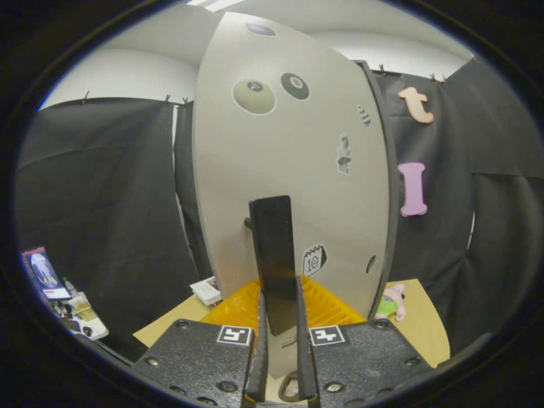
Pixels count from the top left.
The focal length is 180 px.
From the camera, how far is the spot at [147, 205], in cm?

86.3 centimeters.

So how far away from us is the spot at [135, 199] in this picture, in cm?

80.1 centimeters.

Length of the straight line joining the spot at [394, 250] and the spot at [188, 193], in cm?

123.0 centimeters.

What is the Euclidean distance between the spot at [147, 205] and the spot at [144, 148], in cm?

39.0 centimeters.

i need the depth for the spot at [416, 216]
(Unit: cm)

70.0 centimeters.

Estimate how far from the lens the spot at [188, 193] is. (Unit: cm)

103.5 centimeters.

